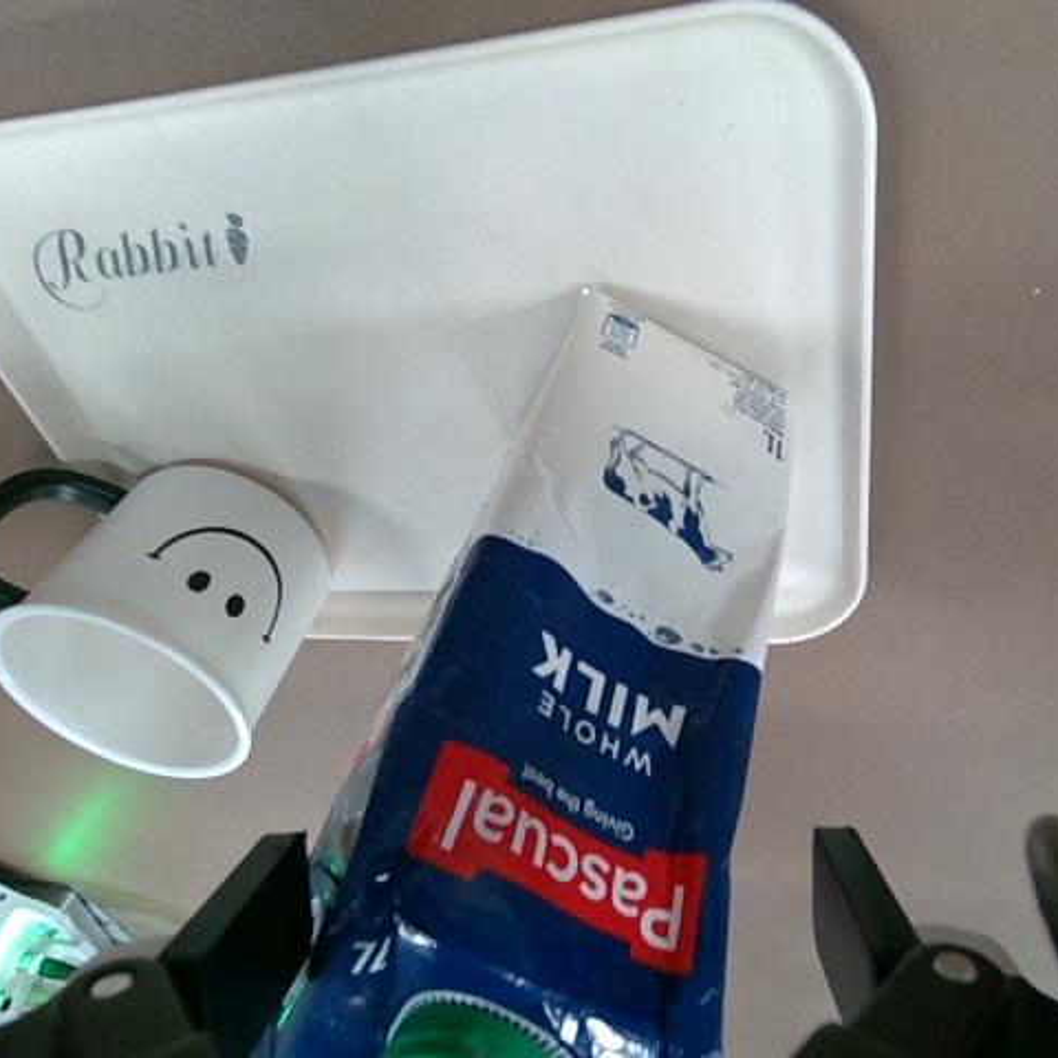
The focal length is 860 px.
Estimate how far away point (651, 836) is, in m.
0.160
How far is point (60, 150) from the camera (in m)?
0.262
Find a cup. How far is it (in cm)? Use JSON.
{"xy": [168, 571], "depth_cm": 29.3}
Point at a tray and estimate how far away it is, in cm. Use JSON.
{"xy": [307, 281], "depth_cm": 27.7}
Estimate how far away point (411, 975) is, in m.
0.129
